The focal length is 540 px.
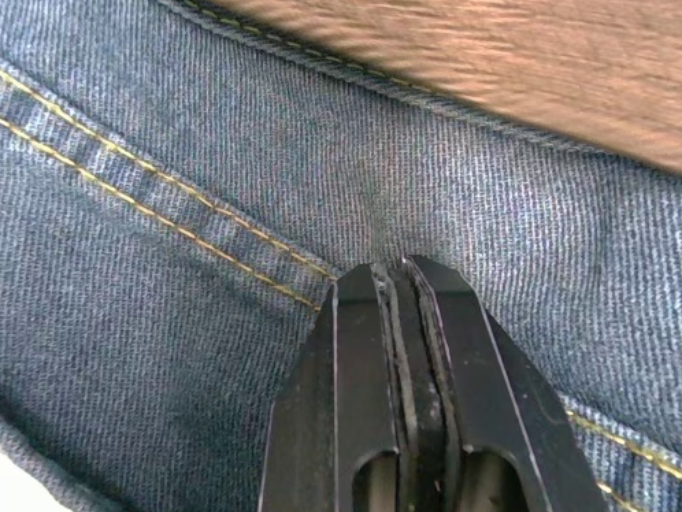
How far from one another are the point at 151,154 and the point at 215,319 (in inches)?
1.32

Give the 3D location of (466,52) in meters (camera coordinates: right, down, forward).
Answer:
(0.023, -0.038, 0.099)

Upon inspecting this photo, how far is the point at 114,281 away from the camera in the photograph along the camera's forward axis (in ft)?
0.322

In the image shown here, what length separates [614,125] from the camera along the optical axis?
0.304 ft

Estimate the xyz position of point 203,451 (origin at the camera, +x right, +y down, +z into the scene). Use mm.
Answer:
(-24, 33, 94)

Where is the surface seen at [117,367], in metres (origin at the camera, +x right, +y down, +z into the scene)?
(-0.039, 0.020, 0.096)

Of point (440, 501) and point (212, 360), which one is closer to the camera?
point (440, 501)

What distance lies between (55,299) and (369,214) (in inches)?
2.30

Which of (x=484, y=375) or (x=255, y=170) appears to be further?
(x=255, y=170)

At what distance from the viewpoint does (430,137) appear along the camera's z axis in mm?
99

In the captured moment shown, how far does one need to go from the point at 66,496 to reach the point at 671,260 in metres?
0.106

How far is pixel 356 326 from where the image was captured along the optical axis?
2.79 inches

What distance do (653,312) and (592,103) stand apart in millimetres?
39

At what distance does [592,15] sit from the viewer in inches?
3.82

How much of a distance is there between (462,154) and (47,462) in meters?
0.089

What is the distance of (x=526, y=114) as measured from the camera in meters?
0.095

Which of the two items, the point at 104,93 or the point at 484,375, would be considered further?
the point at 104,93

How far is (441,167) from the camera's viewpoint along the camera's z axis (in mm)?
98

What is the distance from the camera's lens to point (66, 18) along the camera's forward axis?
0.350 feet

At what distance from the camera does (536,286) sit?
94mm

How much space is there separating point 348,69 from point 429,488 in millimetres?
74
